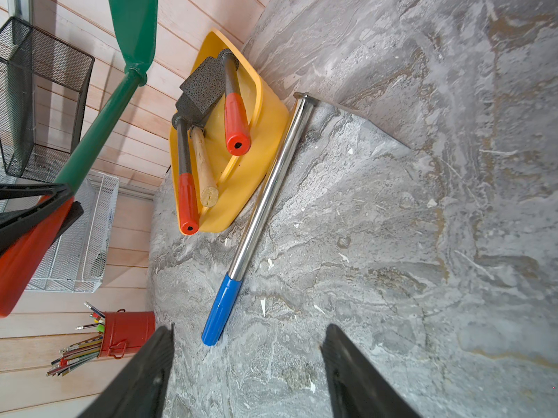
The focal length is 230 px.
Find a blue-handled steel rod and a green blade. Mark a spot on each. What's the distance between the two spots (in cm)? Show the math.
Blue-handled steel rod: pixel (305, 103), depth ≈ 28.0 cm
Green blade: pixel (133, 13), depth ≈ 31.1 cm
Difference in the image plane ≈ 25.3 cm
Depth difference = 31.1 - 28.0 = 3.1 cm
Distance = √(difference in the image plane² + depth difference²) = √(25.3² + 3.1²) = 25.5 cm
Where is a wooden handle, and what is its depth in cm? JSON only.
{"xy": [205, 176], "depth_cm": 30.8}
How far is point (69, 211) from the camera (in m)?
0.245
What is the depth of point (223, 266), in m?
0.405
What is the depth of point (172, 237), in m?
0.651
